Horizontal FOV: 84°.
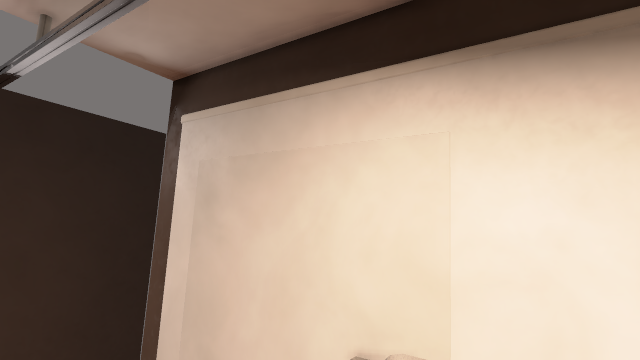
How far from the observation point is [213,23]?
111.8 cm

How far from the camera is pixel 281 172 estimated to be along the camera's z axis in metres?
1.106

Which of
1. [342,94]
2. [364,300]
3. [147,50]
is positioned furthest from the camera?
[147,50]

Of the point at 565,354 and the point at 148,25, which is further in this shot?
the point at 148,25

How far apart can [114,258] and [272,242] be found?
2.567m

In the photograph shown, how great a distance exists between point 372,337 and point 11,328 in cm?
283.7

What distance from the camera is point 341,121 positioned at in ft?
3.307

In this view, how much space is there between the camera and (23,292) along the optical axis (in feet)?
8.272

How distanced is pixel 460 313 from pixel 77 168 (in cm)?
306.2

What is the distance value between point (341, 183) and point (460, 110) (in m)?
0.350

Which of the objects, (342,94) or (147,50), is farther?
(147,50)

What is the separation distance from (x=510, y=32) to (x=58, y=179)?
3108 millimetres

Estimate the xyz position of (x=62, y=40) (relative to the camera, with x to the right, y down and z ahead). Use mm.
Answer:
(-714, -387, 990)

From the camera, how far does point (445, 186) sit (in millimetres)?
814

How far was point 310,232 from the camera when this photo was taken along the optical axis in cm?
101.0

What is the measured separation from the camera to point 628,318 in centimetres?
60.8

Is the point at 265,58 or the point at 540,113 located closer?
the point at 540,113

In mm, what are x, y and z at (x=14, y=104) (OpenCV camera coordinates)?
(-2159, -534, 2522)

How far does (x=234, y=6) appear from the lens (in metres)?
1.026

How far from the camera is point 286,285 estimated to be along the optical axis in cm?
103.0

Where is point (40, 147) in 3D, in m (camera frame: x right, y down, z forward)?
(-2.065, -0.240, 2.637)

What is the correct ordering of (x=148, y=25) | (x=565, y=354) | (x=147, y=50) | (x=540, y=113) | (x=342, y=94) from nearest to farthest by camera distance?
(x=565, y=354)
(x=540, y=113)
(x=342, y=94)
(x=148, y=25)
(x=147, y=50)

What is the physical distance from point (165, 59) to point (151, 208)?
2.289 metres
